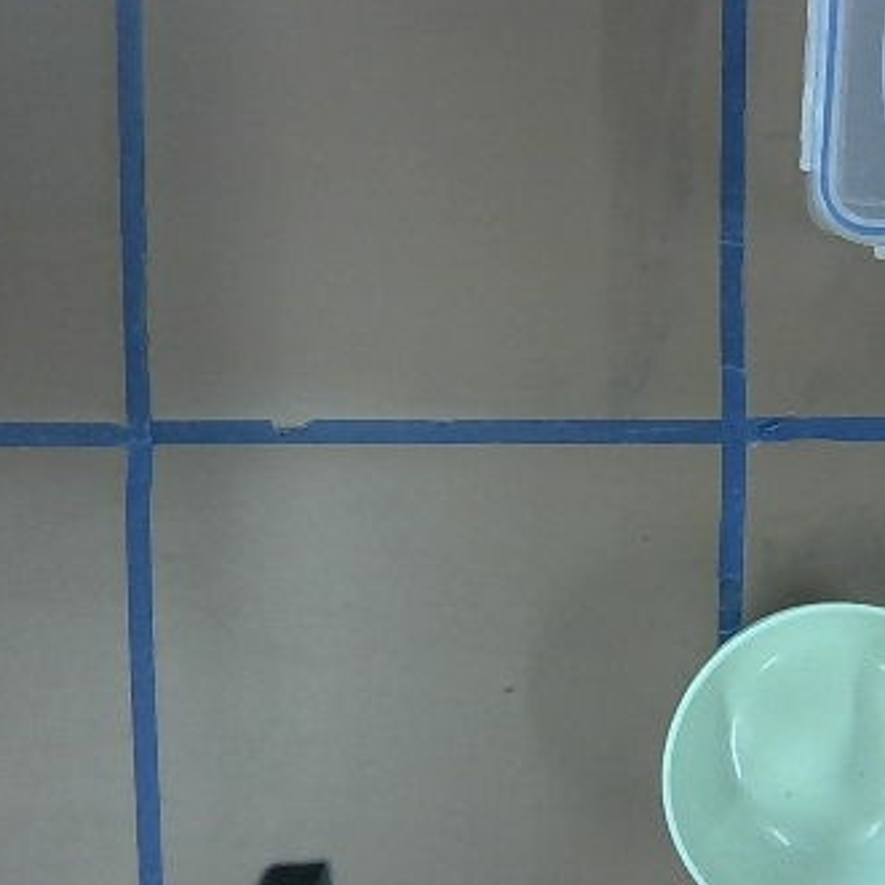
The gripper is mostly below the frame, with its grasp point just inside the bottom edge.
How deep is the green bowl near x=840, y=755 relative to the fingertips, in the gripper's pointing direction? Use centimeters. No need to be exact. 35 centimetres.
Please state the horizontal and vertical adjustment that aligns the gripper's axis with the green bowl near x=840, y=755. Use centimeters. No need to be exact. Go 8 centimetres to the right and 12 centimetres down.
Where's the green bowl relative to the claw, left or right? Looks like right.
